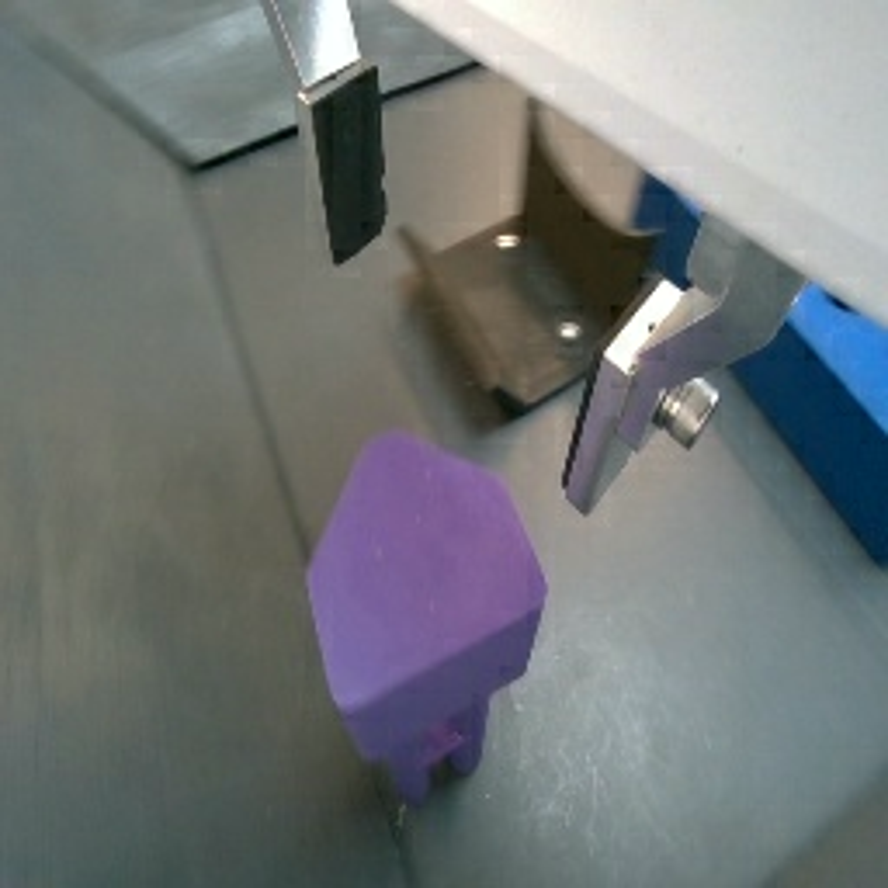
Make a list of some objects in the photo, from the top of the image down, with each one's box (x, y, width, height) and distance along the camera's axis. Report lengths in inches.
- dark metal bracket: [402, 104, 254, 309], 14.5 in
- blue plastic box: [635, 177, 253, 385], 11.2 in
- purple plastic object: [309, 434, 236, 367], 5.0 in

